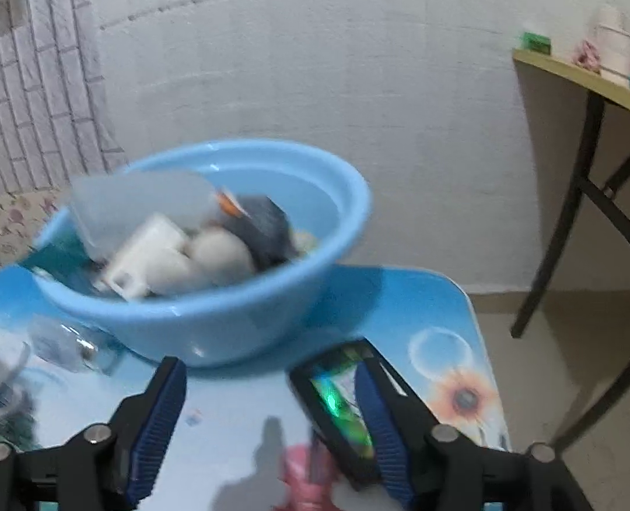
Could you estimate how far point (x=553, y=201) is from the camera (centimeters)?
About 76.7 cm.
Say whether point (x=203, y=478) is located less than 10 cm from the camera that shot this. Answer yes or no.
No.
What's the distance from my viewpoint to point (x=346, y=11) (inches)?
About 22.3 in.
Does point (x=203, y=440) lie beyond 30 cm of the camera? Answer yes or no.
No.
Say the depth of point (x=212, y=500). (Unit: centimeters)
About 15.8 cm.
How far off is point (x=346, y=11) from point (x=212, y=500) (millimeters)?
About 735 mm.
